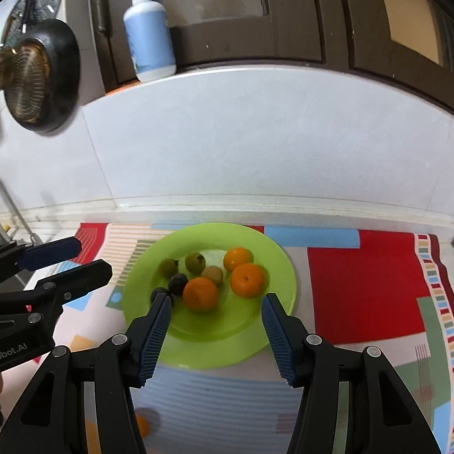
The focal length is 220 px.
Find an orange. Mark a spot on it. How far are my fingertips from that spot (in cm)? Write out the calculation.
Where the fingertips would meet: at (218, 299), depth ≈ 12.9 cm
Orange: at (247, 278), depth ≈ 23.4 cm
Ahead = object depth - fingertip depth = 23.4 - 12.9 = 10.5 cm
Right of the fingertips ≈ 3.3 cm
Down from the fingertips ≈ 0.5 cm
Straight-line distance = sqrt(ahead^2 + right^2 + down^2) = sqrt(10.5^2 + 3.3^2 + 0.5^2) = 11.0 cm
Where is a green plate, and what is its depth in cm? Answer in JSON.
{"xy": [221, 336], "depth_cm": 21.5}
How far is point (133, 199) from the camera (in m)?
0.360
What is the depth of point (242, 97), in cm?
21.6
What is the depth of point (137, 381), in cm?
6.2
